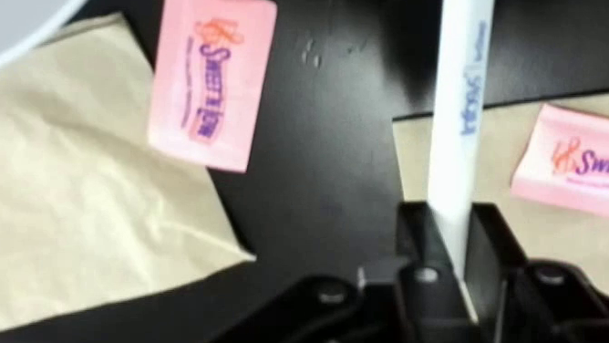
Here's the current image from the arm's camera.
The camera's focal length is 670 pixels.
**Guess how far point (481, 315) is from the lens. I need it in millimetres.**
That's 146 mm.

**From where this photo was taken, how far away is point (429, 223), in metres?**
Around 0.153 m.

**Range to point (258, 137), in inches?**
Looks like 9.2 in.

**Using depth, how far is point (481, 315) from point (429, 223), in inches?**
The distance is about 0.9 in.

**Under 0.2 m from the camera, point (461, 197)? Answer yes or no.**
Yes.

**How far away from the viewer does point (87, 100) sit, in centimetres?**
It's roughly 23.3 cm from the lens.

